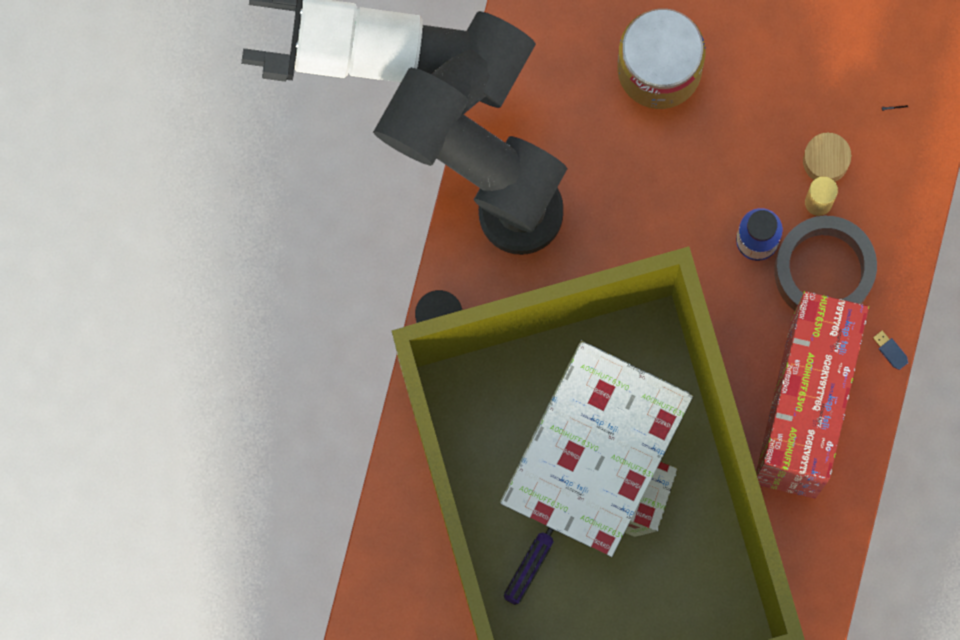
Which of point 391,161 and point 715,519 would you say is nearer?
point 715,519

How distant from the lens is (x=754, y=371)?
426.4 cm

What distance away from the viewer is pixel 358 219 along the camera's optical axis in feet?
16.18

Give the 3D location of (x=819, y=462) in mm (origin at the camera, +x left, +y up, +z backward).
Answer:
(-328, -138, -4044)

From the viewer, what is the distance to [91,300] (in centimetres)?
492.3

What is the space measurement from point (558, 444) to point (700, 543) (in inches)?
8.43

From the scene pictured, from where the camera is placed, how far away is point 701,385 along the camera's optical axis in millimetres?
4216

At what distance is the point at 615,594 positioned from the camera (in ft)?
13.88

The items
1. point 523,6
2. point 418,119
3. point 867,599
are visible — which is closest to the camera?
point 418,119

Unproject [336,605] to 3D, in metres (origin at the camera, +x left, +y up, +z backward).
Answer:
(0.145, -0.289, -4.237)

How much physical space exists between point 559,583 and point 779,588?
30.2cm

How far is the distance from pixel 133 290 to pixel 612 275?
1.02m

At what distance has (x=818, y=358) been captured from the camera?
4058mm

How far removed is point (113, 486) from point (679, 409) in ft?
3.27

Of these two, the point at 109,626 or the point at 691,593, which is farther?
the point at 109,626

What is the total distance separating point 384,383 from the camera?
490.6 cm

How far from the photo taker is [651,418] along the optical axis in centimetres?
412.3
